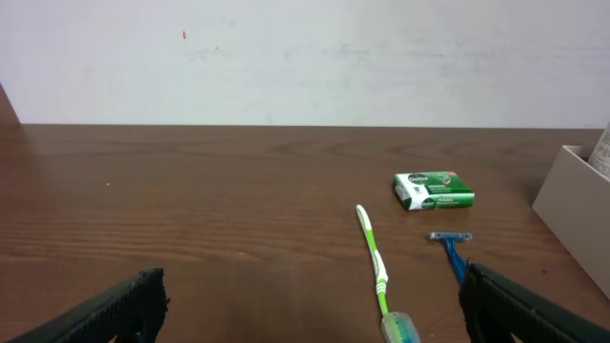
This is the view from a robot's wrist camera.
[request] If y grows downward from the top of the photo, does the green toothbrush at pixel (381, 275) have a smaller y than the green-and-white soap packet at pixel (434, 189)?
[reply] no
[request] Pushing it away from the image centre, which direction does the green-and-white soap packet at pixel (434, 189) go: left or right?
[reply] right
[request] Which of the blue razor at pixel (451, 246) or the green-and-white soap packet at pixel (434, 189) survives longer if the picture is cropped upward from its bottom?
[reply] the green-and-white soap packet
[request] To group a napkin with the green-and-white soap packet at pixel (434, 189), which side of the photo, left or right, should it be placed on?
[reply] right
